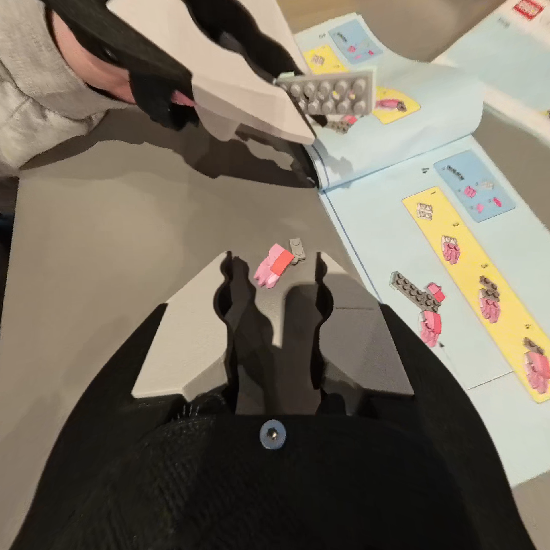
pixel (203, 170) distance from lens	8 in
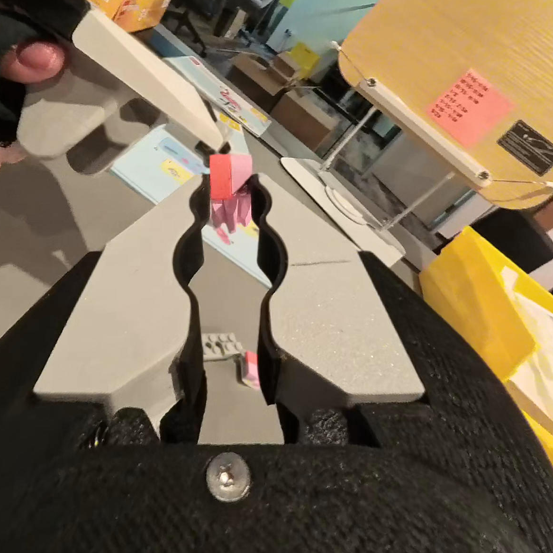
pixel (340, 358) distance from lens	3 in
